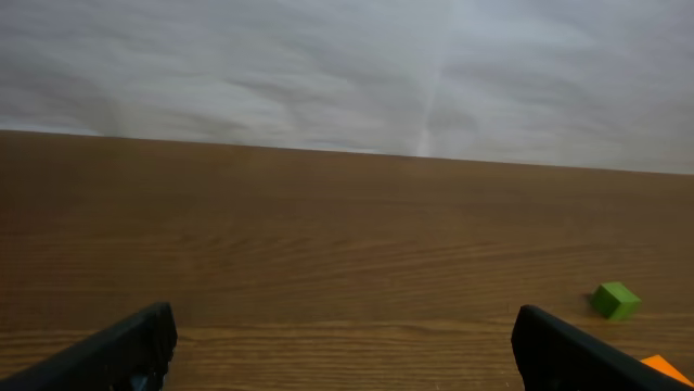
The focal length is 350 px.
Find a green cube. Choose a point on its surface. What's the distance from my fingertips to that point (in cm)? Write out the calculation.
Where the fingertips would meet: pixel (340, 326), depth ≈ 9.6 cm
Green cube: pixel (615, 302), depth ≈ 34.8 cm
Forward = object depth - fingertip depth = 34.8 - 9.6 = 25.2 cm
Right of the fingertips ≈ 27.6 cm
Down from the fingertips ≈ 7.0 cm
Distance = sqrt(forward^2 + right^2 + down^2) = sqrt(25.2^2 + 27.6^2 + 7.0^2) = 38.0 cm
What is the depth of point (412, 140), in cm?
65.6
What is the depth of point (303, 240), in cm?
40.2
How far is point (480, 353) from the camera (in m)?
0.298
